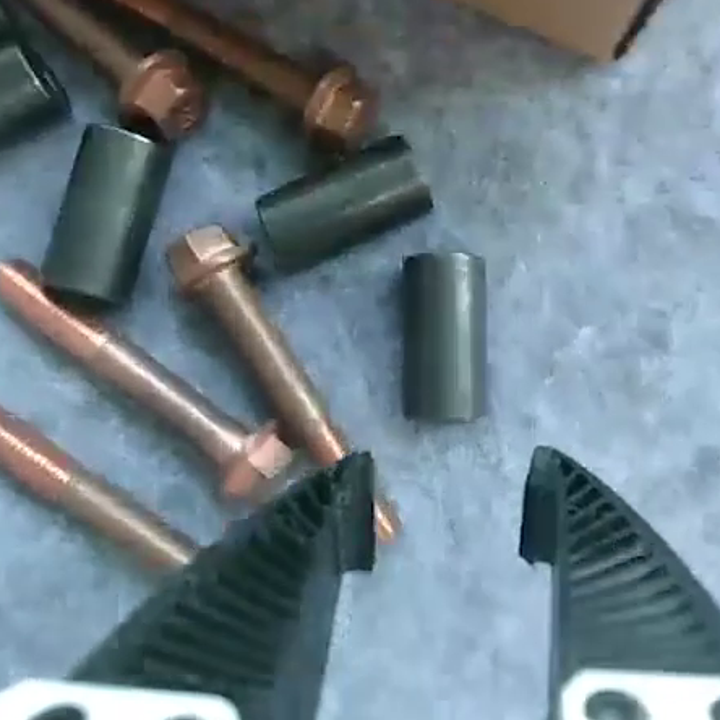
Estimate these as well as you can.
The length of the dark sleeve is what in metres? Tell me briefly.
Roughly 0.036 meters at its longest.
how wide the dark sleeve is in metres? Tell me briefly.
Around 0.018 meters across.
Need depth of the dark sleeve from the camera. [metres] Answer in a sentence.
It's roughly 0.155 meters from the lens.
